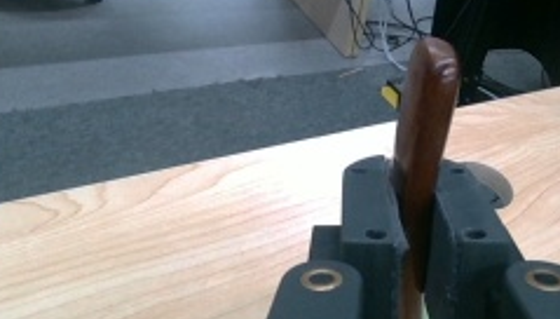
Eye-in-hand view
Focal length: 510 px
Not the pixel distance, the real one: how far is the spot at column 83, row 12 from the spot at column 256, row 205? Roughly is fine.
approx. 159 centimetres

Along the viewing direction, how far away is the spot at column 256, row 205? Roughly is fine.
approx. 32 centimetres

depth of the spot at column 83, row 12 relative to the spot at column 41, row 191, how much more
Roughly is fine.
approx. 59 centimetres

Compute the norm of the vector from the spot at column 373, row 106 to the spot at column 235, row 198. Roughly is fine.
approx. 120 centimetres

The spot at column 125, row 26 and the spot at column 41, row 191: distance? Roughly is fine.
approx. 72 centimetres

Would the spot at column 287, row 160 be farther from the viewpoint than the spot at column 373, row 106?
no

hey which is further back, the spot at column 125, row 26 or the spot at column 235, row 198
the spot at column 125, row 26

